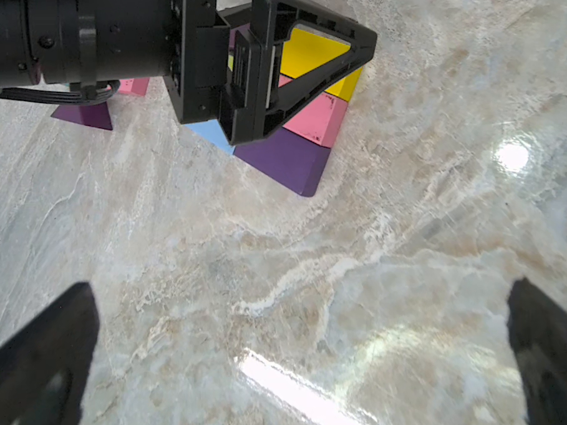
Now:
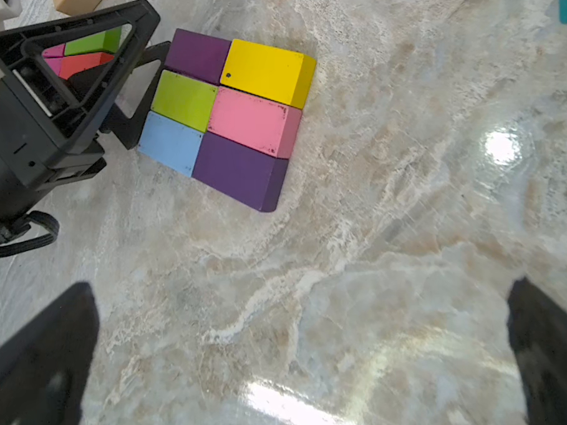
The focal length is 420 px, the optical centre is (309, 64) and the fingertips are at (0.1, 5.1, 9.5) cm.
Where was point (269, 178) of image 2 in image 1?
[311, 164]
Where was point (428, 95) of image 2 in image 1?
[479, 102]
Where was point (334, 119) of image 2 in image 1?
[380, 115]
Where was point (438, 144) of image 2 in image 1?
[485, 151]
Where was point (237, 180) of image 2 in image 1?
[279, 162]
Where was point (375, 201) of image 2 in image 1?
[416, 198]
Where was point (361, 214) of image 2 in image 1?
[401, 210]
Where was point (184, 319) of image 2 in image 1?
[215, 288]
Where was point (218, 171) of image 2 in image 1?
[259, 152]
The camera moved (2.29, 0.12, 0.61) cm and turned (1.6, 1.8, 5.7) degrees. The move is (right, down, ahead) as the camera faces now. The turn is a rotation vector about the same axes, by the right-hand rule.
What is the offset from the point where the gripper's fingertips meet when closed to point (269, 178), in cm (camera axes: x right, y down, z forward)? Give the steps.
In image 1: (311, 164)
Lens distortion: small
With the camera's turn undone = (311, 164) rotated by (-1.6, -1.8, -5.7) degrees = (308, 176)
Shift in x = 308 - 269 = 39 px
Pixels from centre = 308 - 309 = -1 px
Depth = (focal length * move right - pixels from centre * move ahead) / shift = (420 * 2.29 - (-1) * 0.61) / 39 = (961.8 - (-0.61)) / 39 = 962.41 / 39 = 24.7 cm
Right of the camera ~ -2.3 cm
Down from the camera ~ 6.2 cm
Offset = (right, down, depth) - fingertips = (-2.3, 6.2, 24.7) - (0.1, 5.1, 9.5) = (-2.4, 1.1, 15.2) cm
Is that point where the fingertips would close? no
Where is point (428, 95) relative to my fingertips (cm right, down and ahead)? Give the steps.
In image 1: (479, 102)
Lens distortion: small
With the camera's turn undone = (479, 102) rotated by (-1.6, -1.8, -5.7) degrees = (468, 97)
Shift in x = 468 - 428 = 40 px
Pixels from centre = 468 - 309 = 159 px
Depth = (focal length * move right - pixels from centre * move ahead) / shift = (420 * 2.29 - 159 * 0.61) / 40 = (961.8 - 96.99) / 40 = 864.81 / 40 = 21.6 cm
Right of the camera = (x - centre x) * depth / focal length = (428 - 309) * 21.6 / 420 = 6.1 cm
Down from the camera = (y - centre y) * depth / focal length = (95 - 64) * 21.6 / 420 = 1.6 cm
Offset = (right, down, depth) - fingertips = (6.1, 1.6, 21.6) - (0.1, 5.1, 9.5) = (6.0, -3.5, 12.1) cm
Is that point where the fingertips would close? no
